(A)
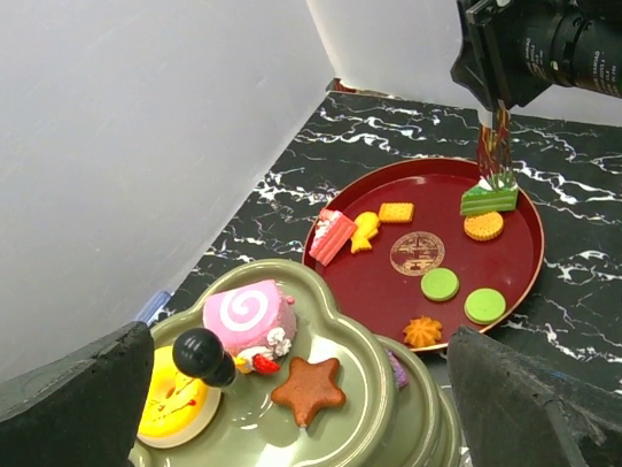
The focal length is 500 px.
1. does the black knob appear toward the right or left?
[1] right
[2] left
2
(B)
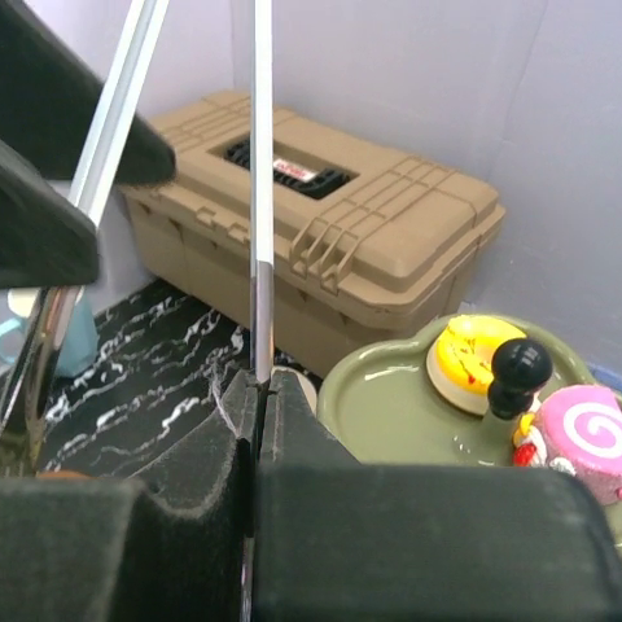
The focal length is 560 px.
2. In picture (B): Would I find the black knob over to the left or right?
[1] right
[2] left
1
